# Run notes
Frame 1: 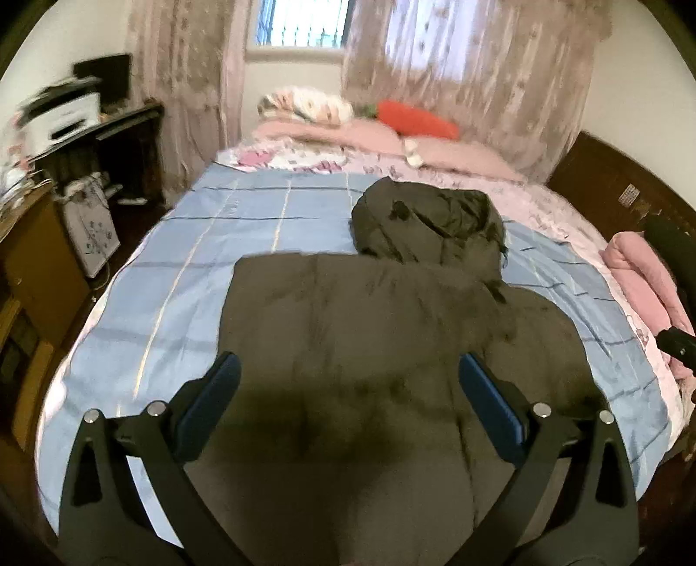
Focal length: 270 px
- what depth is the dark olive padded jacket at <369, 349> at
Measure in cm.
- 27 centimeters
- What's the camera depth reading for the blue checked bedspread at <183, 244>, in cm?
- 45 centimeters
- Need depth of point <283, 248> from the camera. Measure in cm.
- 48 centimeters
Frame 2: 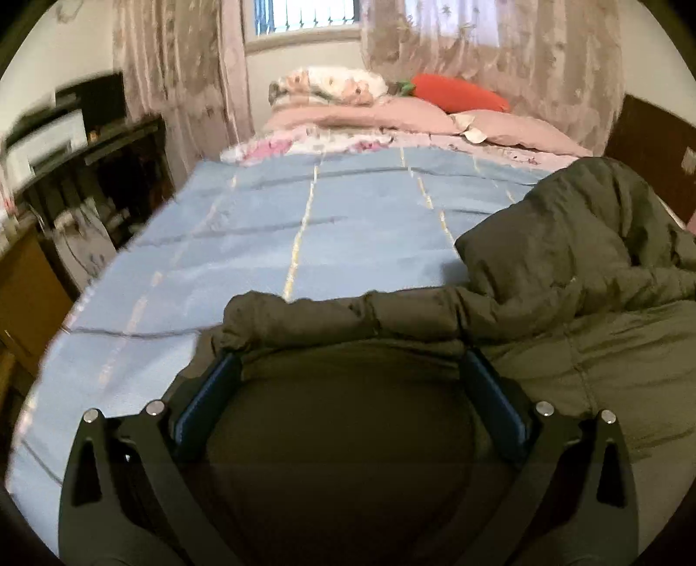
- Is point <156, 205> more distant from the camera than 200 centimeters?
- no
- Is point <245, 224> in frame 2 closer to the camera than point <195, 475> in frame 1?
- no
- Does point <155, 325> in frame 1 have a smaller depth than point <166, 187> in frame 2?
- yes
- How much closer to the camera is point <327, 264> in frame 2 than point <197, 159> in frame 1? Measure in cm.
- 104 centimeters
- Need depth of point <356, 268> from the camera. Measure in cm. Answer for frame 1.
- 35 centimeters
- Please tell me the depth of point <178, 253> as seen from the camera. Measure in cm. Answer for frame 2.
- 28 centimeters
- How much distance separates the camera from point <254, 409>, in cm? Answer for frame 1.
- 23 centimeters
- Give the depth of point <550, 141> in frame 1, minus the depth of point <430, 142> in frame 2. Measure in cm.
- 59 centimeters
